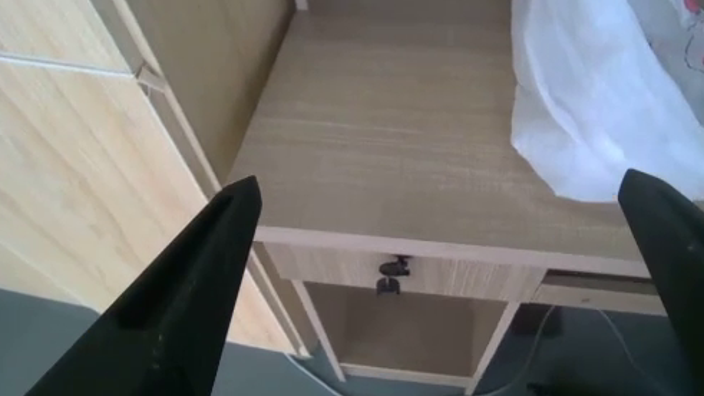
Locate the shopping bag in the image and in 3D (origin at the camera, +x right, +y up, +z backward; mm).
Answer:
(624,73), at (218, 100, -362)

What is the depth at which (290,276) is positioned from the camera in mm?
538

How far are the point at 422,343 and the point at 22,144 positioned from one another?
71.3cm

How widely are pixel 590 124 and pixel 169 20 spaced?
0.36 meters

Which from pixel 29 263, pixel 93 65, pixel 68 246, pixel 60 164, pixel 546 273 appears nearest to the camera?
pixel 93 65

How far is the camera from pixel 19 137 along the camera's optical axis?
0.51m

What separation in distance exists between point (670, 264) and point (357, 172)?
1.171 ft

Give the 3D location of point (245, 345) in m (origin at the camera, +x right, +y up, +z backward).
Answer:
(-0.214, -0.300, -0.978)

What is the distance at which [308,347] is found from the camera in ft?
3.27

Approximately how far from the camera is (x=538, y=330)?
3.349 feet

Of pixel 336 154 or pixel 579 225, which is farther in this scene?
pixel 336 154

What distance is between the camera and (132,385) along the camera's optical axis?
2.92 inches

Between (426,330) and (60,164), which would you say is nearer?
(60,164)

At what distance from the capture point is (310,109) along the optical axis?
50.0cm

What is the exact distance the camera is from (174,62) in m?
0.42

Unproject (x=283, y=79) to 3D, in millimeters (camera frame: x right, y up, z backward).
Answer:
(-74, 129, -530)

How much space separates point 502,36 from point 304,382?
2.598 feet

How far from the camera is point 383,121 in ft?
1.59
